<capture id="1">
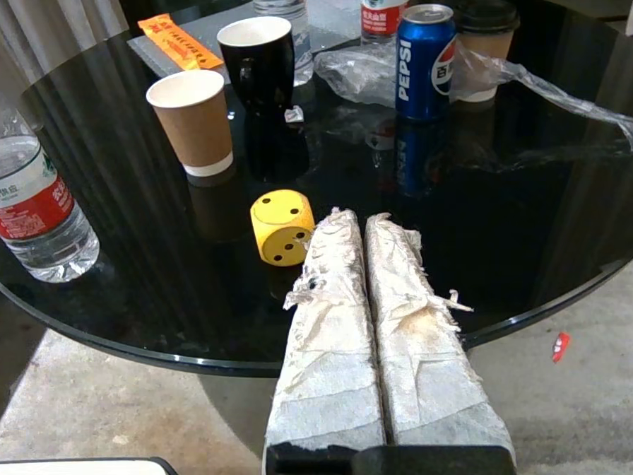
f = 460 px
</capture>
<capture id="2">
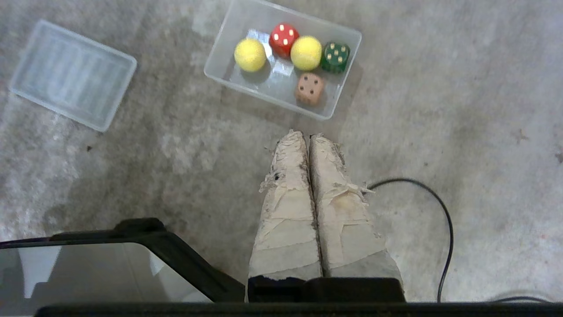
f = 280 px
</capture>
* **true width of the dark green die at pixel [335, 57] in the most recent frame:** 2.0 inches.
